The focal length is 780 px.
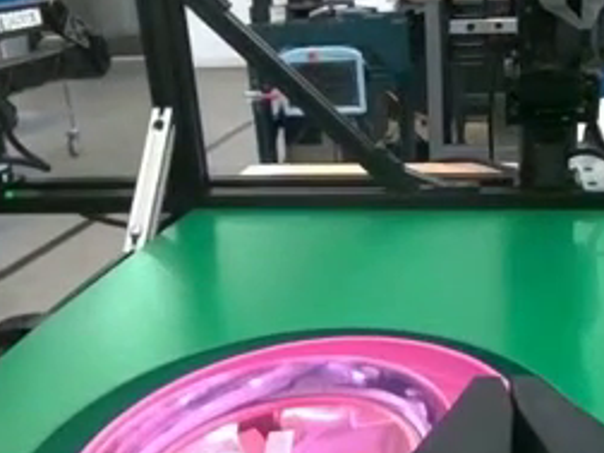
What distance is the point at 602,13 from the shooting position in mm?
519

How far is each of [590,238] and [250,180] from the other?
361 millimetres

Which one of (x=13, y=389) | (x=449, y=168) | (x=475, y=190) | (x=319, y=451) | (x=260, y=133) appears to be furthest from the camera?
(x=260, y=133)

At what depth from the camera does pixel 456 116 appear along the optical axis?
3.287 m

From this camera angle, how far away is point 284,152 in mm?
3531

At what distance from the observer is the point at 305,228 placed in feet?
2.374

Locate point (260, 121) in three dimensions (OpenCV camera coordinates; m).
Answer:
(-0.163, -0.451, 3.500)

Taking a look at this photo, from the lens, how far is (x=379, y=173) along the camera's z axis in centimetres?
76.0

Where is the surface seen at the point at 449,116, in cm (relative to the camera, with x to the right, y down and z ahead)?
(62.9, -46.5, 329.2)

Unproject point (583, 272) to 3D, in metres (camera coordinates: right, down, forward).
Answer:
(0.213, 0.034, 0.568)

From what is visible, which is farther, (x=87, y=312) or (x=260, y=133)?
(x=260, y=133)

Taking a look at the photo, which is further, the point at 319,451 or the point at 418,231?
the point at 418,231

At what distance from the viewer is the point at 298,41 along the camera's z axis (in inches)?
127.55

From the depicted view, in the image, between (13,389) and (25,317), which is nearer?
(13,389)

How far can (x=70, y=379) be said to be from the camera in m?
0.486

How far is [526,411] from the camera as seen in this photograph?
3.50 inches

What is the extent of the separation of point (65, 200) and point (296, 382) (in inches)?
21.57

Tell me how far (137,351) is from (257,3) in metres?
3.068

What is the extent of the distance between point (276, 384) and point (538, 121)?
432 millimetres

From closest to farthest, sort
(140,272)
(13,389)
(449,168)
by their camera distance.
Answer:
(13,389) < (140,272) < (449,168)

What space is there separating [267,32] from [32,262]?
1323 millimetres

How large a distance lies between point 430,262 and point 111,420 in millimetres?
321

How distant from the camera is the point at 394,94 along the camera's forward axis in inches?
128.94
